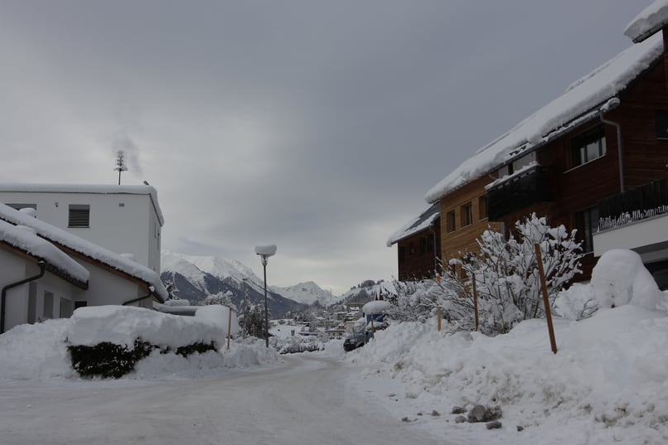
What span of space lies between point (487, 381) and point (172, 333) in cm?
975

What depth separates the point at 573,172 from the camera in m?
23.9

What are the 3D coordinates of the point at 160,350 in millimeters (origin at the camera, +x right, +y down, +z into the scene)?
(-4196, 3085, 16092)

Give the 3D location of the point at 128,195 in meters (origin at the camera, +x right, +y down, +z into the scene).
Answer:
(-10.66, -1.42, 34.46)

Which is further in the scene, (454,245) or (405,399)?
(454,245)

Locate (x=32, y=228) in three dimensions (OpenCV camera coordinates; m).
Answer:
(-11.05, 0.21, 24.33)

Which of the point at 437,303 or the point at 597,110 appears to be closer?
the point at 437,303

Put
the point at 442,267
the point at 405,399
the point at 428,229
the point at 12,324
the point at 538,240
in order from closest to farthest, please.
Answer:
the point at 405,399 → the point at 538,240 → the point at 442,267 → the point at 12,324 → the point at 428,229

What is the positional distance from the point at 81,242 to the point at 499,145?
18.5m

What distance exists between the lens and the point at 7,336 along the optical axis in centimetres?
1610

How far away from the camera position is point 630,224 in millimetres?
18685

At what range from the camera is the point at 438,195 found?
112 feet

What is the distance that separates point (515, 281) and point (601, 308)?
10.2 feet

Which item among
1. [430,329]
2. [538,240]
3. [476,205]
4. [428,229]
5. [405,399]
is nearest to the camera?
[405,399]

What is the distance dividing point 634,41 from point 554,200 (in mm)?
7234

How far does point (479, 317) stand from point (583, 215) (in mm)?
11978

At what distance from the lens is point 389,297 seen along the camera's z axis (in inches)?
1402

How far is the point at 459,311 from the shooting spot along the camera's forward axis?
14.5 metres

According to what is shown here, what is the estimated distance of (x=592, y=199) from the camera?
22.9 m

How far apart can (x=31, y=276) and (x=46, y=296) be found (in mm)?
2676

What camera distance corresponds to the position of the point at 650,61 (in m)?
21.8

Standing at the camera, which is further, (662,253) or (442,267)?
(662,253)

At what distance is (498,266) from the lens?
44.8 ft
